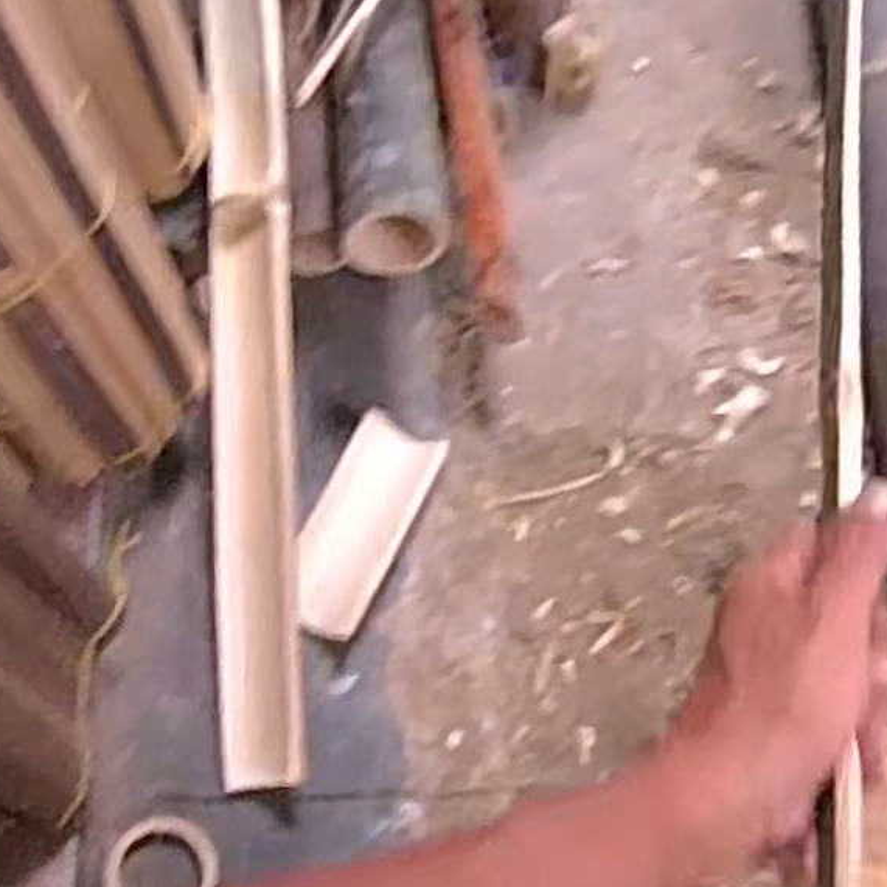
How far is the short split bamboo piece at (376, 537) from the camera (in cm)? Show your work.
Opposite edges: (408, 432), (305, 634)
True size ≈ 15.9 cm
Apparent size = √((408 - 305)² + (634 - 432)²) = 227 px
Focal length ≈ 1180 px
Distance = focal length × true size / apparent size = 1180 × 15.9 / 227 = 82.7 cm
